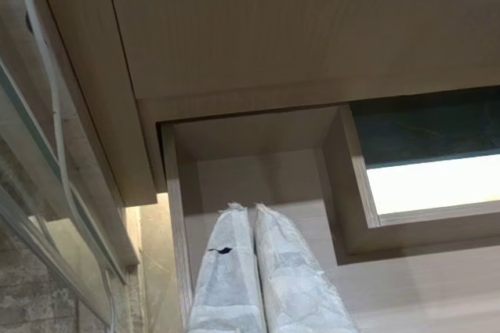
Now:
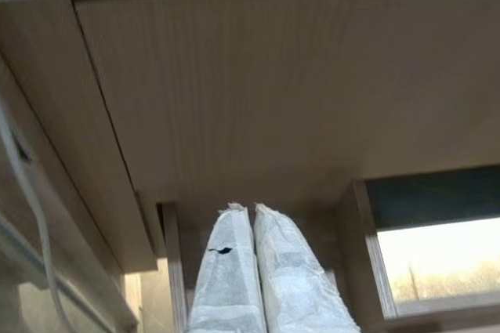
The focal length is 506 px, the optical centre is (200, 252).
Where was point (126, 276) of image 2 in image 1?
[127, 210]
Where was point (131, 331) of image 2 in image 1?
[132, 271]
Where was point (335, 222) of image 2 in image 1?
[325, 151]
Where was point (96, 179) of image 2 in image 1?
[100, 89]
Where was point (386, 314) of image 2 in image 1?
[371, 227]
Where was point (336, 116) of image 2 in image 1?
[320, 21]
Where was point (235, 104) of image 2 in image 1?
[227, 4]
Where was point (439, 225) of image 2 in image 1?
[422, 161]
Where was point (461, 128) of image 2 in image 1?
[435, 40]
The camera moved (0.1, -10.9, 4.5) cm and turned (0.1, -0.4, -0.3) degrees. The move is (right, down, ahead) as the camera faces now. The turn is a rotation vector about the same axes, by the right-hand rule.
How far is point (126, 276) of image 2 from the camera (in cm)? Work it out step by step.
In image 1: (127, 210)
Lens distortion: small
With the camera's turn undone = (127, 210) rotated by (-0.1, 0.4, 0.3) degrees = (131, 211)
Parallax in y = 211 - 276 = -65 px
Pixels from centre = 211 - 252 = -41 px
Depth = (focal length · move down - pixels from centre · move ahead) / parallax = (506 · (-10.9) - (-41) · 4.5) / (-65) = (-5515.4 - (-184.5)) / (-65) = -5330.9 / (-65) = 82.0 cm
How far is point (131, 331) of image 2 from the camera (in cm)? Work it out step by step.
In image 1: (132, 271)
Lens distortion: small
With the camera's turn undone = (132, 271) rotated by (-0.1, 0.4, 0.3) degrees = (135, 272)
Parallax in y = 272 - 331 = -59 px
Pixels from centre = 272 - 252 = 20 px
Depth = (focal length · move down - pixels from centre · move ahead) / parallax = (506 · (-10.9) - 20 · 4.5) / (-59) = (-5515.4 - 90) / (-59) = -5605.4 / (-59) = 95.0 cm
